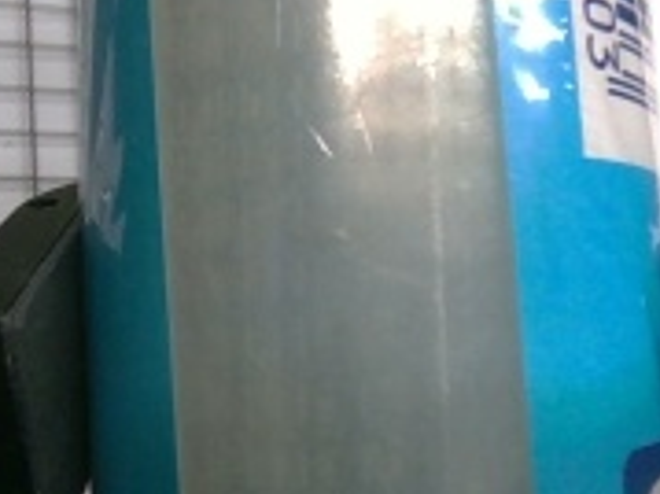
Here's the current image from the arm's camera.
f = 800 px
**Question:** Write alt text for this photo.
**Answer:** A blurry close-up of a shiny object with a wide grey band between bright blue sides, with a dark object at the left edge and a grid pattern behind.

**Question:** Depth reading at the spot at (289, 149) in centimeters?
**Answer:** 7.1 centimetres

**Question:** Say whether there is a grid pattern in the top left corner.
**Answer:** Yes, there is.

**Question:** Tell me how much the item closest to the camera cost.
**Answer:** I can't tell its price from the photo.

